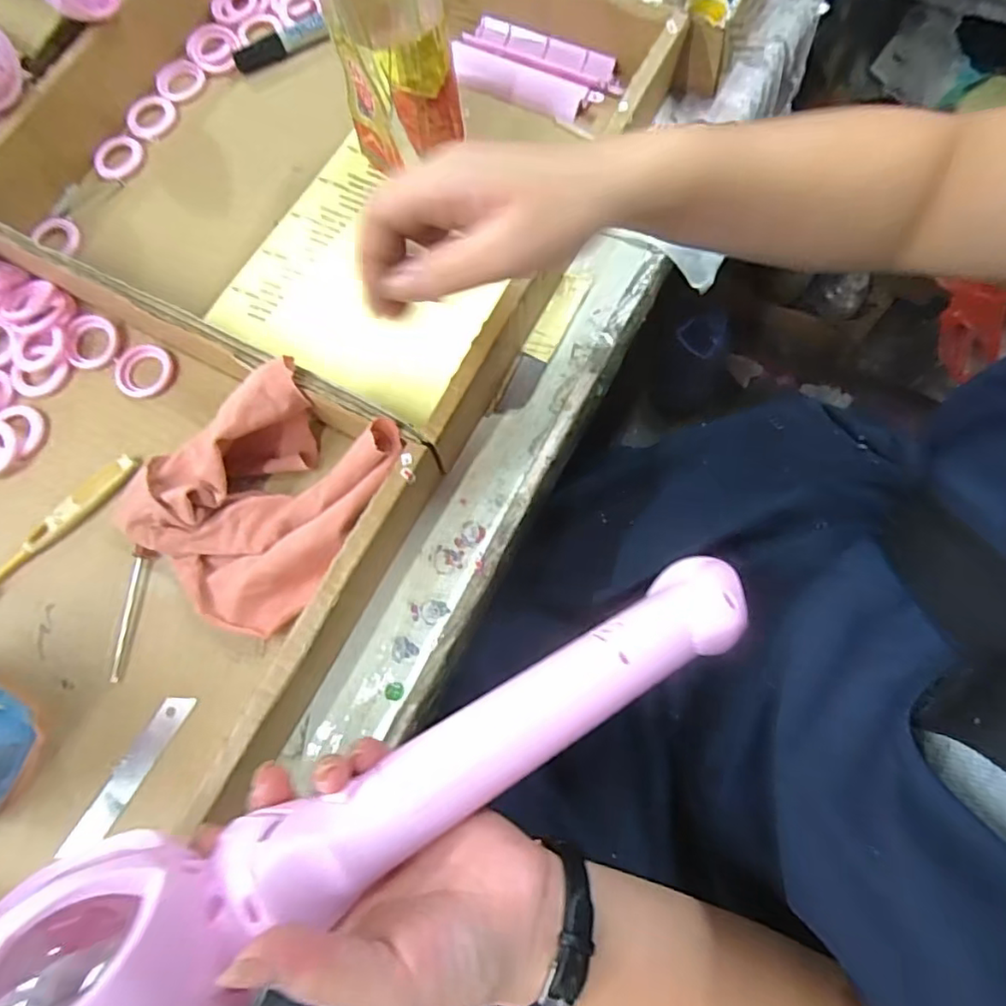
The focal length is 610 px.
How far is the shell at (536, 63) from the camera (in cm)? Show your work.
Endpoints: (455, 40), (618, 96)
Real span ~ 12.9 cm
Span in the image = sqrt((618 - 455)**2 + (96 - 40)**2) = 172 px
Depth = focal length * real span / span in the image = 610 * 12.9 / 172 = 45.8 cm
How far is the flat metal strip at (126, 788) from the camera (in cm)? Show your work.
Endpoints: (183, 697), (78, 848)
Real span ~ 10.2 cm
Span in the image = sqrt((183 - 78)**2 + (848 - 697)**2) = 184 px
Depth = focal length * real span / span in the image = 610 * 10.2 / 184 = 33.8 cm
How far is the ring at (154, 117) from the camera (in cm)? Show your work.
Endpoints: (126, 117), (177, 117)
Real span ~ 3.9 cm
Span in the image = 177 - 126 = 51 px
Depth = focal length * real span / span in the image = 610 * 3.9 / 51 = 46.6 cm
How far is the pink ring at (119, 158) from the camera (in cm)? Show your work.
Endpoints: (93, 158), (144, 158)
Real span ~ 3.9 cm
Span in the image = 144 - 93 = 51 px
Depth = focal length * real span / span in the image = 610 * 3.9 / 51 = 46.6 cm
